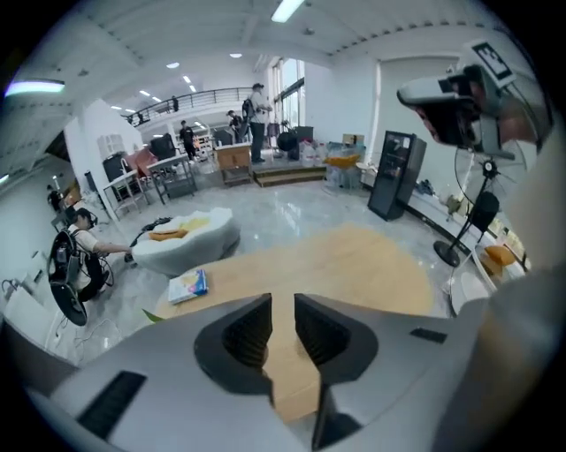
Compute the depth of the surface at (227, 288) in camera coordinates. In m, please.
About 0.396 m
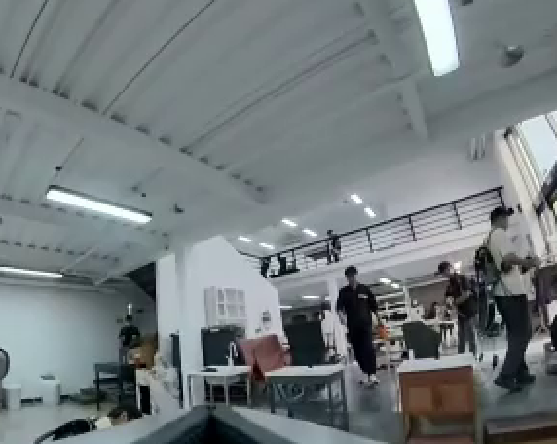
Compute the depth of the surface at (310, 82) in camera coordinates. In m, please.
About 2.277 m
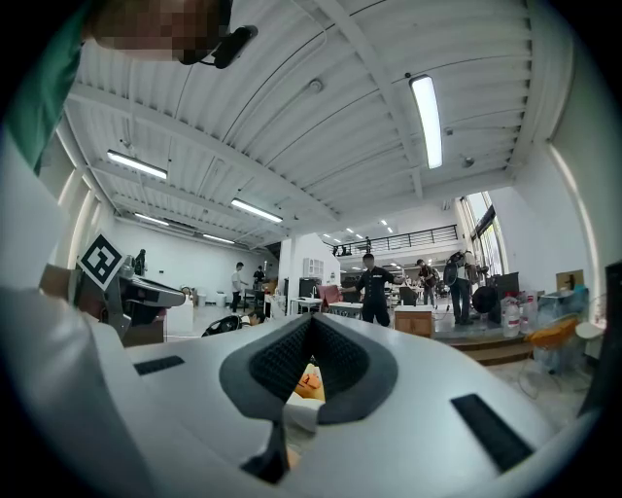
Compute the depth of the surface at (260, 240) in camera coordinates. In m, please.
About 5.493 m
